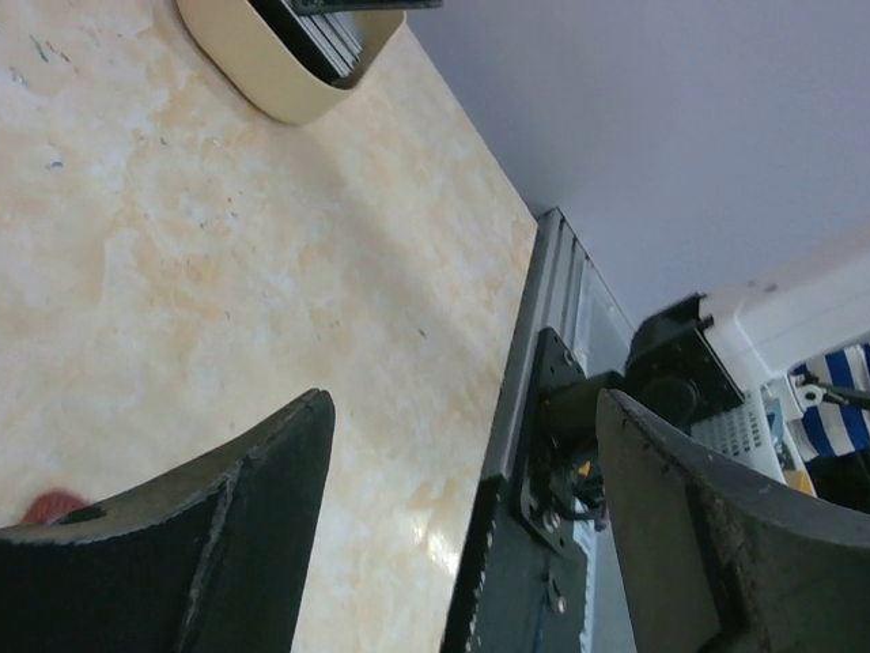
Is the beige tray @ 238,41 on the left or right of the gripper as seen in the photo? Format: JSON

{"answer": "left"}

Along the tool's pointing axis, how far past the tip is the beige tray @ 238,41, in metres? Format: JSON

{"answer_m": 0.215}

